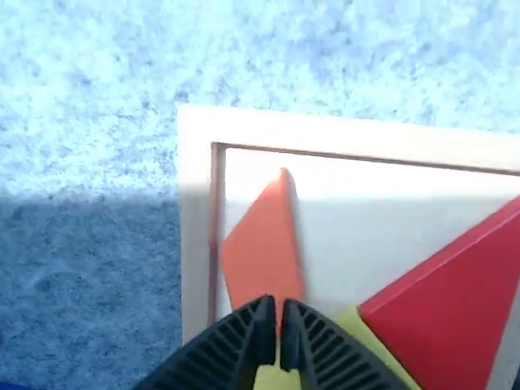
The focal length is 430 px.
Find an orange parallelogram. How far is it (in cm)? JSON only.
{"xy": [264, 249], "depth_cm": 14.4}
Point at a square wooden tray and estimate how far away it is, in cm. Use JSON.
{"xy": [194, 229], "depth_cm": 14.3}
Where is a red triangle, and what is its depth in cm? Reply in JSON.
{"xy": [461, 304], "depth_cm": 14.3}
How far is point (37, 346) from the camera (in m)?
0.17
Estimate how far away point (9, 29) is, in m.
0.13
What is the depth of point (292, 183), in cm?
14.0
